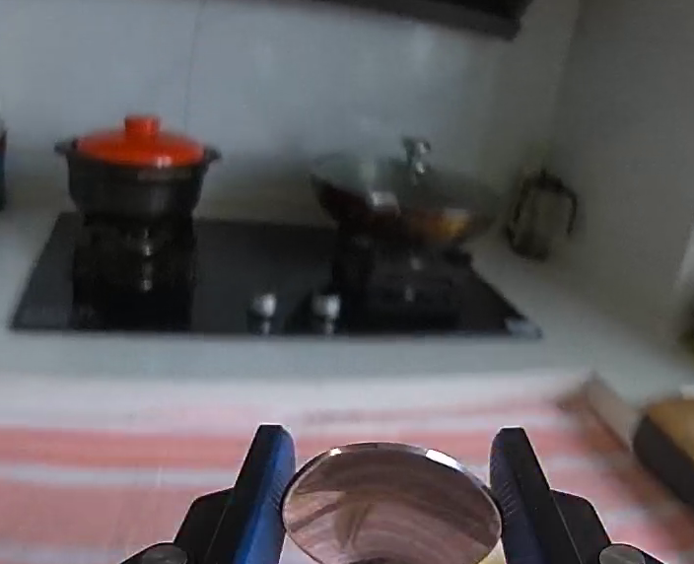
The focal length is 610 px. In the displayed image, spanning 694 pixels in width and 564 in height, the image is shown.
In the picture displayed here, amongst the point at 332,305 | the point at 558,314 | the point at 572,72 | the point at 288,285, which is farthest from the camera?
the point at 572,72

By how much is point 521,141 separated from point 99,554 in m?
1.16

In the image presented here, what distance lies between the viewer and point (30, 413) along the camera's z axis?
0.60 meters

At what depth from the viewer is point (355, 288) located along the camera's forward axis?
0.95m

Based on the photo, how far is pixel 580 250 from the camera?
118.2 centimetres

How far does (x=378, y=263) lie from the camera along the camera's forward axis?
0.94 m

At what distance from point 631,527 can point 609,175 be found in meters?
0.73

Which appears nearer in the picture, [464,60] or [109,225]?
[109,225]

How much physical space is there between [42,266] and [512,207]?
97.9 cm

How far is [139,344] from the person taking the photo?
0.69 metres

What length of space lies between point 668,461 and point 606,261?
1.735 feet

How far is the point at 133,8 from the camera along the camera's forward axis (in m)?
0.97

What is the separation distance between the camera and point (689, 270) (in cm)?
92.7

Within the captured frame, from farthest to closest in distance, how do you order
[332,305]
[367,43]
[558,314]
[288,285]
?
1. [367,43]
2. [558,314]
3. [288,285]
4. [332,305]

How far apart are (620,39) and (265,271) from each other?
825 millimetres

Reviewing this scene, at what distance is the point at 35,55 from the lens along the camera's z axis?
94.9 cm

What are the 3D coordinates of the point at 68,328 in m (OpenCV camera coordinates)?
(-0.341, 0.056, 0.690)

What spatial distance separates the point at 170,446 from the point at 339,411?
20.8 centimetres

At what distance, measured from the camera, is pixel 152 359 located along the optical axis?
673mm

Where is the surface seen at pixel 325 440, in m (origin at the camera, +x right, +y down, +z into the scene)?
(-0.025, 0.178, 0.672)

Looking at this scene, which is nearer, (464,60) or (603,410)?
(603,410)

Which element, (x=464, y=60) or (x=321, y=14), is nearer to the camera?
(x=321, y=14)

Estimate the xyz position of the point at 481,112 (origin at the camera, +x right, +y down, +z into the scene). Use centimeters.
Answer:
(28.3, -36.1, 124.1)
